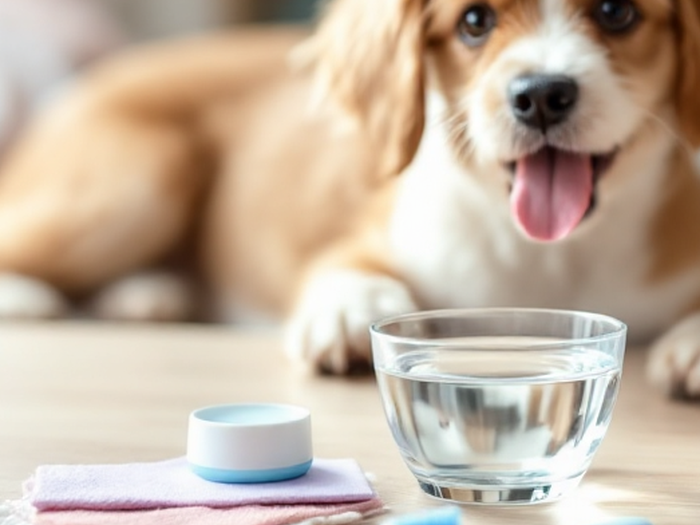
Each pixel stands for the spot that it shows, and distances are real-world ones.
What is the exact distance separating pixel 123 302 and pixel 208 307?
0.12m

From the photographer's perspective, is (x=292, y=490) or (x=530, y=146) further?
(x=530, y=146)

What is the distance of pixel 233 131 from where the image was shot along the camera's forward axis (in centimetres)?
193

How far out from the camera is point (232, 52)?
80.8 inches

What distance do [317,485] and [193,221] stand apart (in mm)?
1138

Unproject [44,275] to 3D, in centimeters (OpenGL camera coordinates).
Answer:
(-34, -1, -190)

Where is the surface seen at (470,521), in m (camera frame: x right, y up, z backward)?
(0.06, -0.12, -0.80)

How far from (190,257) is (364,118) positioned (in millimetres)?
696

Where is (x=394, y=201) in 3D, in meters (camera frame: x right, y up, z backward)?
(0.04, 0.05, -1.39)

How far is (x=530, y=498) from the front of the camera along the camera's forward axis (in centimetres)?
83

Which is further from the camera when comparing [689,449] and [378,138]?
[378,138]

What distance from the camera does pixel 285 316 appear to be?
70.6 inches

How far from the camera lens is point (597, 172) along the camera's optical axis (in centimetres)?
124

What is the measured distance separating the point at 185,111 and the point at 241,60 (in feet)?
0.32

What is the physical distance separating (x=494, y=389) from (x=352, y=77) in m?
0.59

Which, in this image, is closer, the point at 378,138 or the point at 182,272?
the point at 378,138

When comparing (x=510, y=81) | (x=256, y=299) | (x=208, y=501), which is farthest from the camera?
(x=256, y=299)

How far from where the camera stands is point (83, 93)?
2.05 metres

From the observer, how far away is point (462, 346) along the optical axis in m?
0.88

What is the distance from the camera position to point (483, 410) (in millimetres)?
807

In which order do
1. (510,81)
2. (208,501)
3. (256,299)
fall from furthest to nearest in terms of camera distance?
(256,299) → (510,81) → (208,501)

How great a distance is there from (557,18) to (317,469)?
1.64 ft

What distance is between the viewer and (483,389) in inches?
31.5
